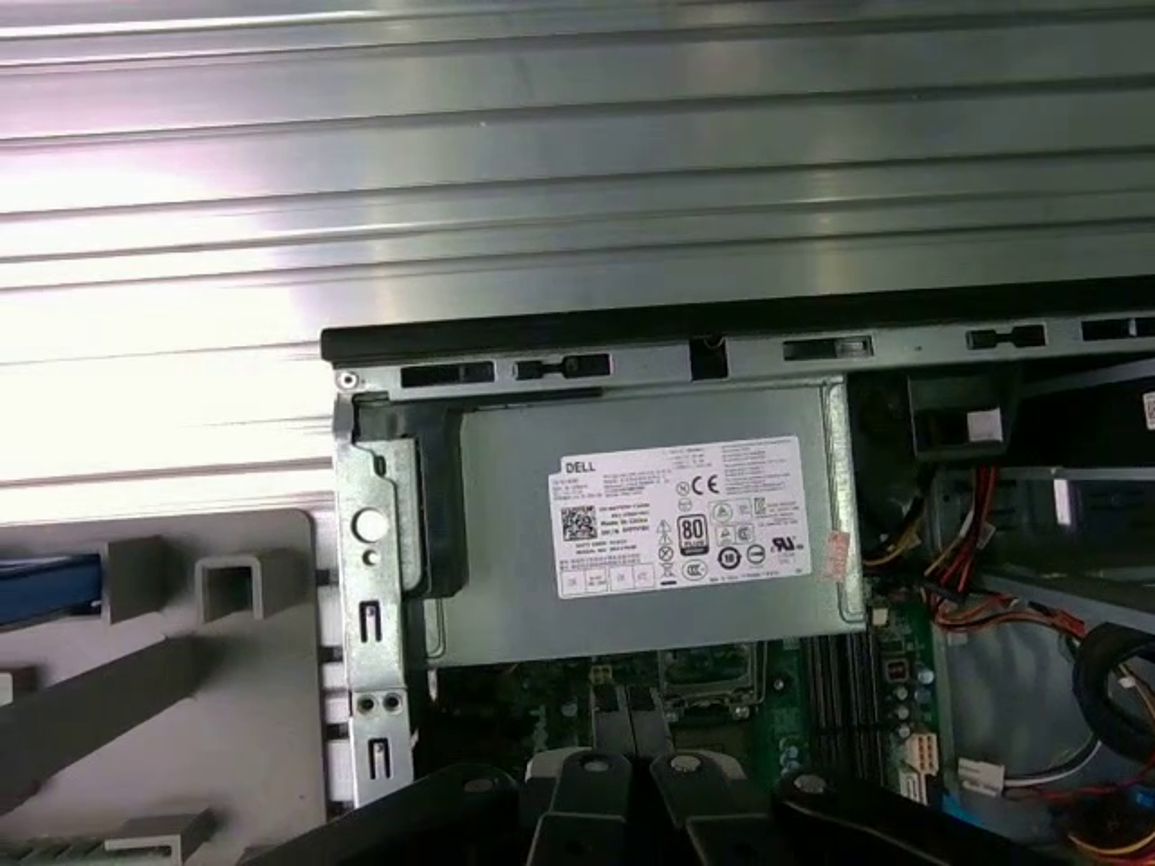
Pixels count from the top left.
> which one is more distant the power supply or the grey fixture
grey fixture
> how wide is the power supply, more than 60 mm? (yes/no)
Yes
> Along its longest axis, how long is the power supply in mm? Just the number.
118
